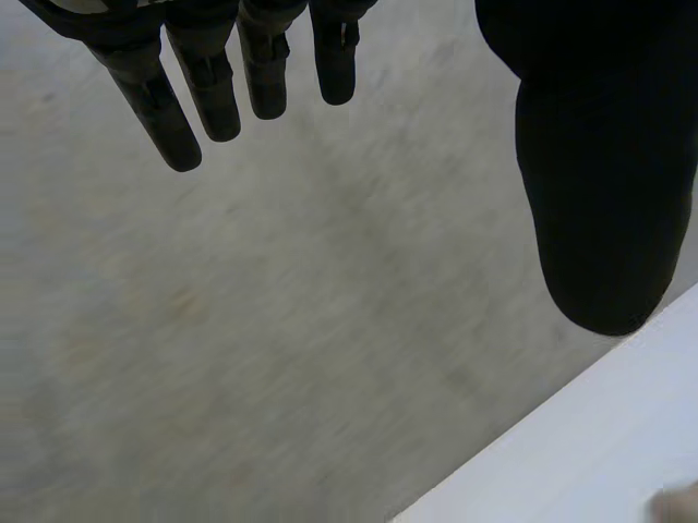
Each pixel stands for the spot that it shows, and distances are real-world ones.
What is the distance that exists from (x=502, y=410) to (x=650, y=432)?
0.683 ft

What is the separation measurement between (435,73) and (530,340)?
45.9 centimetres

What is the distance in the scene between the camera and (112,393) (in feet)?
1.792

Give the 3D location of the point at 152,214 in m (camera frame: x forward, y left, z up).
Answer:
(0.586, 0.272, 0.070)

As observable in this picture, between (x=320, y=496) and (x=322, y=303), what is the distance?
0.262m

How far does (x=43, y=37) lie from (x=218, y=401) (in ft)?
1.832

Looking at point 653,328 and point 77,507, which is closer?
point 77,507

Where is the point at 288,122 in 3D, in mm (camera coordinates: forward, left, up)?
(643, 93, 215)

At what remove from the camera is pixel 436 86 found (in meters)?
0.700

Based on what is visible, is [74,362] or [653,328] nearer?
[74,362]

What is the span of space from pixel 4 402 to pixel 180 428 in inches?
8.29

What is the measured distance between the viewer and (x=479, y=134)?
70.3 centimetres

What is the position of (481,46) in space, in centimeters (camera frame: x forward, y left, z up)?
(72.9, -22.5, 37.6)

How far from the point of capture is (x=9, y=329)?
21.01 inches

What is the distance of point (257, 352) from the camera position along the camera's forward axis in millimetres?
588

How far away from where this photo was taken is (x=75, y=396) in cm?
53.8

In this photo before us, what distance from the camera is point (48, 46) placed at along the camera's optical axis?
0.589 metres

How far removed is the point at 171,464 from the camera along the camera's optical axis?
54.8cm

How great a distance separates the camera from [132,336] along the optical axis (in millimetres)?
560

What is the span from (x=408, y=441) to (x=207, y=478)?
0.276m

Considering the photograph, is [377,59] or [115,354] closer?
[115,354]
